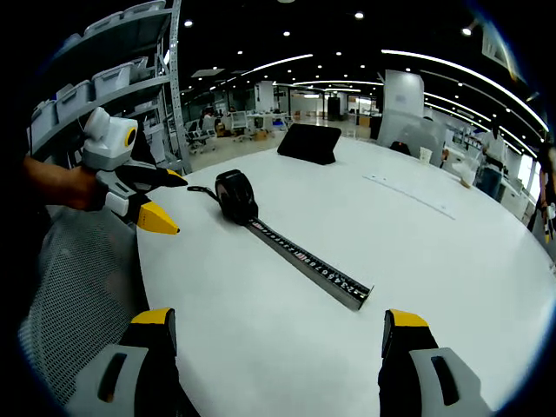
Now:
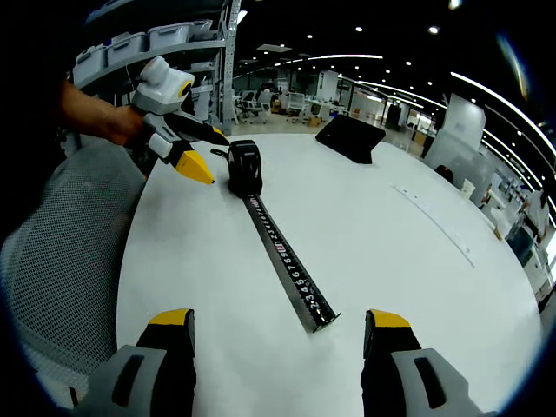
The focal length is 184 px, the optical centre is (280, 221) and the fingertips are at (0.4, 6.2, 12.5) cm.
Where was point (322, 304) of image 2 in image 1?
[356, 286]
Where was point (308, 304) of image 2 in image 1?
[346, 290]
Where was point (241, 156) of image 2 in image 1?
[234, 187]
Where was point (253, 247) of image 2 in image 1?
[275, 264]
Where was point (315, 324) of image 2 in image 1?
[359, 302]
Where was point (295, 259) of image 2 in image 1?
[318, 260]
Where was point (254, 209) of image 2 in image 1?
[261, 232]
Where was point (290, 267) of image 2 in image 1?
[317, 268]
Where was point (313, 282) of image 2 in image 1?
[341, 273]
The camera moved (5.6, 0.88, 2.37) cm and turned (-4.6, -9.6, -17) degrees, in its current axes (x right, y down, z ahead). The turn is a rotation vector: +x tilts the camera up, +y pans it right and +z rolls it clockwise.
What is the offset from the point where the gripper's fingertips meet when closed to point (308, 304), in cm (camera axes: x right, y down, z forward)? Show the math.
Same point in image 1: (346, 290)
Lens distortion: small
With the camera's turn undone = (346, 290) rotated by (4.6, 9.6, 17) degrees = (358, 299)
Parallax in x = 358 − 308 = 50 px
Pixels from centre = 358 − 280 = 78 px
Depth = (focal length × move right − pixels from centre × move ahead) / parallax = (184 × 5.6 − 78 × 2.37) / 50 = (1030.4 − 184.86) / 50 = 845.54 / 50 = 16.9 cm
Right of the camera ≈ 2.8 cm
Down from the camera ≈ 8.3 cm
From the fingertips = (right, down, depth) − fingertips = (2.8, 8.3, 16.9) − (0.4, 6.2, 12.5) = (2.4, 2.1, 4.4) cm
Between the fingers? no
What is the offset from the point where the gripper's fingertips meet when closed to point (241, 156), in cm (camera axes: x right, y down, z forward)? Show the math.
Same point in image 1: (234, 187)
Lens distortion: small
With the camera's turn undone = (234, 187) rotated by (4.6, 9.6, 17) degrees = (279, 165)
Parallax in x = 279 − 241 = 38 px
Pixels from centre = 279 − 280 = -1 px
Depth = (focal length × move right − pixels from centre × move ahead) / parallax = (184 × 5.6 − (-1) × 2.37) / 38 = (1030.4 − (-2.37)) / 38 = 1032.77 / 38 = 27.2 cm
Right of the camera ≈ -6.0 cm
Down from the camera ≈ -10.0 cm
From the fingertips = (right, down, depth) − fingertips = (-6.0, -10.0, 27.2) − (0.4, 6.2, 12.5) = (-6.4, -16.2, 14.7) cm
Between the fingers? no
